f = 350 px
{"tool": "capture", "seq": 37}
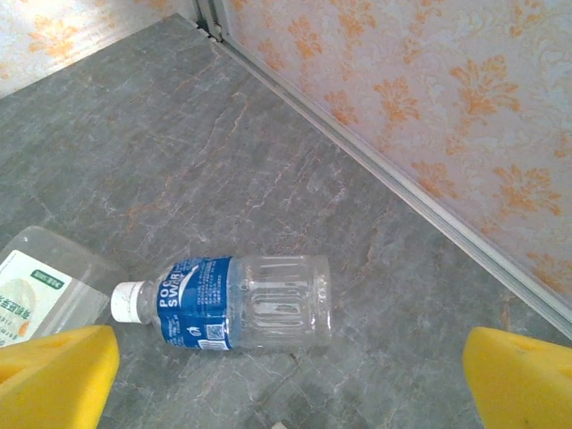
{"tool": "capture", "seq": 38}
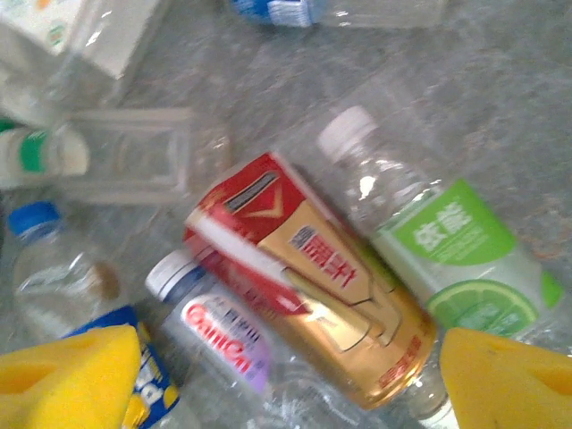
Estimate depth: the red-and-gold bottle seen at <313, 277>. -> Approx. 16.9 cm.
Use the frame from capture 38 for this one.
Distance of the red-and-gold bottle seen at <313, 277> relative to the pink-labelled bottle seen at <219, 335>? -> Approx. 7.0 cm.
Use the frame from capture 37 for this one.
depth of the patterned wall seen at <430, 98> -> Approx. 31.5 cm.
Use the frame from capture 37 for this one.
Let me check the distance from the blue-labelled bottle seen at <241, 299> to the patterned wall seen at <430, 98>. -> Approx. 24.0 cm.
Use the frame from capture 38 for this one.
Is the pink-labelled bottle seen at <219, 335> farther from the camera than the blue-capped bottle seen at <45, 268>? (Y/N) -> N.
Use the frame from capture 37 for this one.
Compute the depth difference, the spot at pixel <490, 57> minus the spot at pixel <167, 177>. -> Approx. -11.2 cm.
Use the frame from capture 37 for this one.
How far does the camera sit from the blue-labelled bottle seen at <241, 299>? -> Approx. 24.1 cm.
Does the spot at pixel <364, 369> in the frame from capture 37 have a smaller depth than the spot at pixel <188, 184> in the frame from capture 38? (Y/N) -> N.
